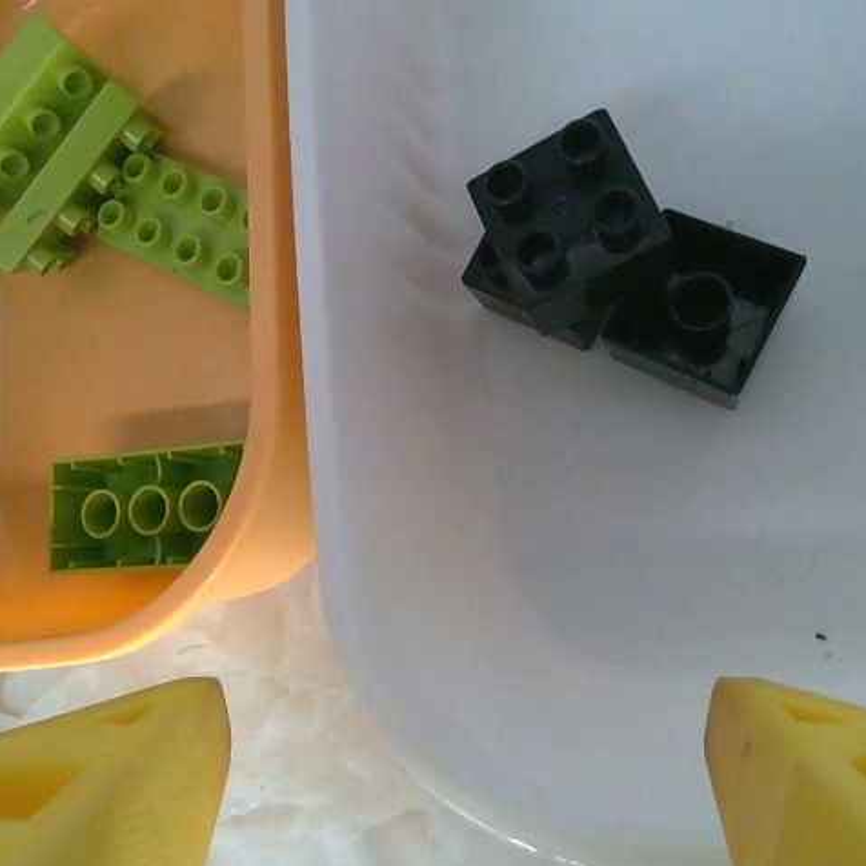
Say whether the lime green brick located at 57,208 is less than 18 in from the pincer tips. Return a boolean.
True
Say whether the white tray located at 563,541 is less than 2 in from the pincer tips. Return a boolean.
False
